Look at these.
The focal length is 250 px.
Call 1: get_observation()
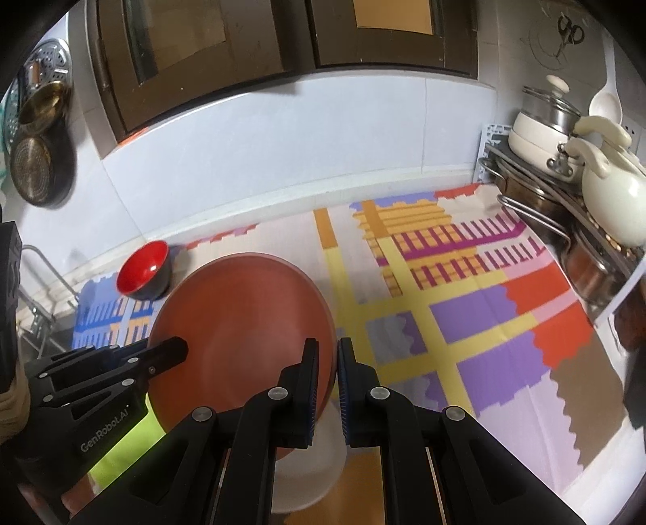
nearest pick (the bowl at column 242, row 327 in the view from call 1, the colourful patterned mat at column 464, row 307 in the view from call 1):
bowl
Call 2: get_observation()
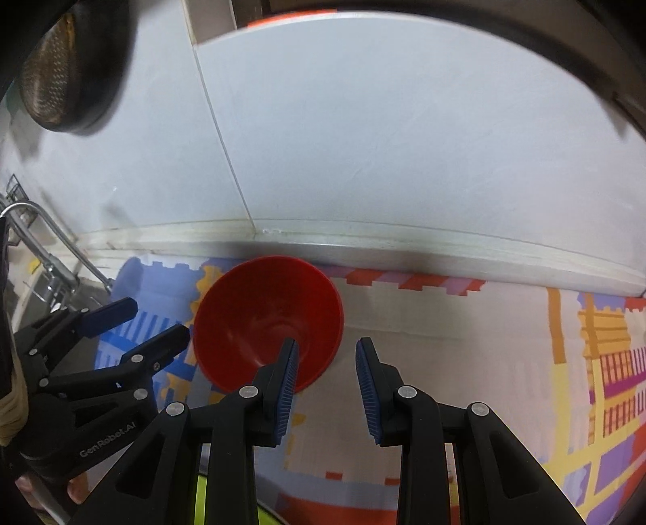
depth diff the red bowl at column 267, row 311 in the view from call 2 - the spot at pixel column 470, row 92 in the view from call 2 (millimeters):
117
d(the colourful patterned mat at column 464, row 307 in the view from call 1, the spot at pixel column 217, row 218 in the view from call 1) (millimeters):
422
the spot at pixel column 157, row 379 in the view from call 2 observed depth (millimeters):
211
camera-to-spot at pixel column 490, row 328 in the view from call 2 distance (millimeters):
208
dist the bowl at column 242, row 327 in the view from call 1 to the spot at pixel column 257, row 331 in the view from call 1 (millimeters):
12
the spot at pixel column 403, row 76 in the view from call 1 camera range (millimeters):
288
